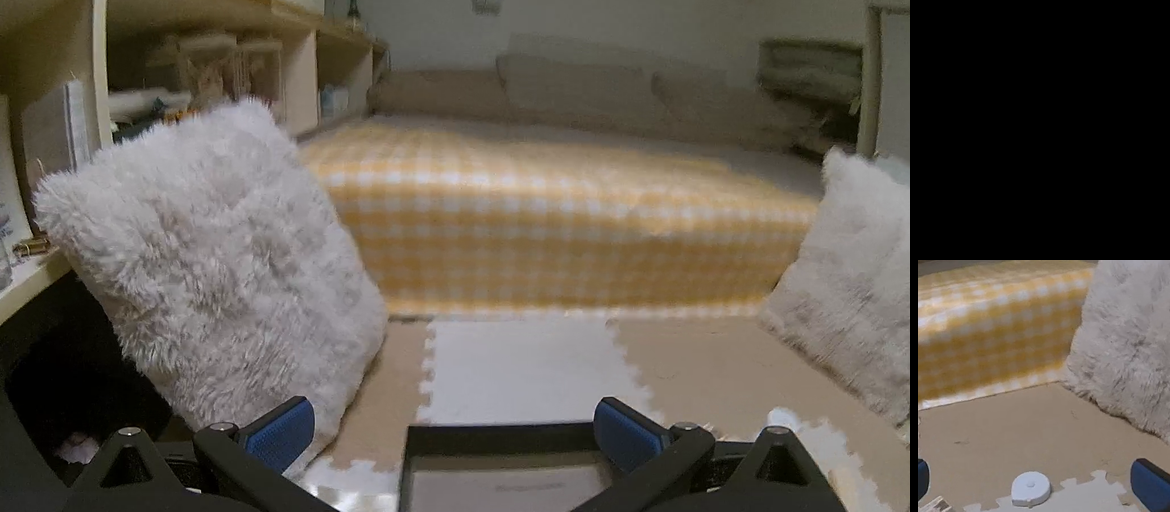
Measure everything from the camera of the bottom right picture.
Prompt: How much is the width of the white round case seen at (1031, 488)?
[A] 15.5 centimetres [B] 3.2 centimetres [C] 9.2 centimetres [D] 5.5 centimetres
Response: [D]

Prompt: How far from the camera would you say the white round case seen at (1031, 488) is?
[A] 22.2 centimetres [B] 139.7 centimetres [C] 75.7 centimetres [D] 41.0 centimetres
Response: [D]

